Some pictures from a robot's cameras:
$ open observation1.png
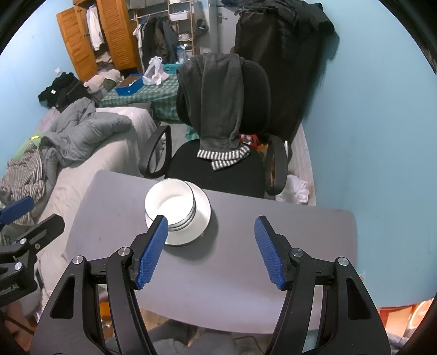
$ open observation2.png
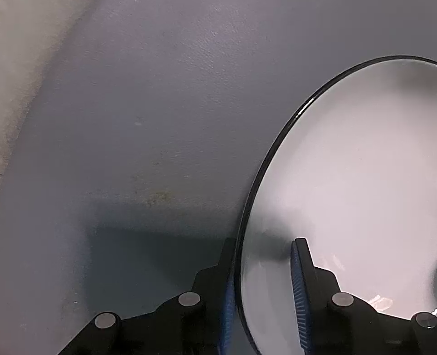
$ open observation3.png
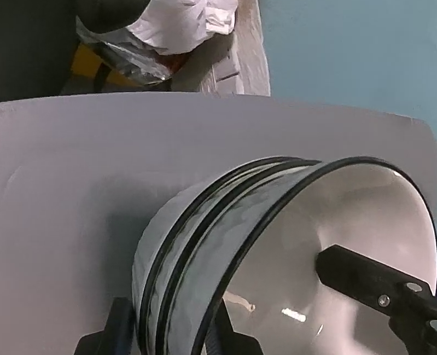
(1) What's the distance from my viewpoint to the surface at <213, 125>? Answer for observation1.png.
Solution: ~793 mm
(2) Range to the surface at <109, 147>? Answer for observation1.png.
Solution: ~935 mm
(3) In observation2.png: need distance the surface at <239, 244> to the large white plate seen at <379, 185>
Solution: ~73 mm
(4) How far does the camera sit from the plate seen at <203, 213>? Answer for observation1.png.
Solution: ~403 mm
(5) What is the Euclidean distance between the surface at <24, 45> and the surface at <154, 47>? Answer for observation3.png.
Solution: ~285 mm
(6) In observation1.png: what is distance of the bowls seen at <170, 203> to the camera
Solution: ~345 mm
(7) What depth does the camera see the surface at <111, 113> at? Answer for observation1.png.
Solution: ~1003 mm
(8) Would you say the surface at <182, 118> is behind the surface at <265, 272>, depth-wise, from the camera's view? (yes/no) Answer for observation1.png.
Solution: yes
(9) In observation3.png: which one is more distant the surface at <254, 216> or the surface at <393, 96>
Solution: the surface at <393, 96>
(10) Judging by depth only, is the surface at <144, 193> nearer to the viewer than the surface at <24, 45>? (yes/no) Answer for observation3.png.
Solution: yes
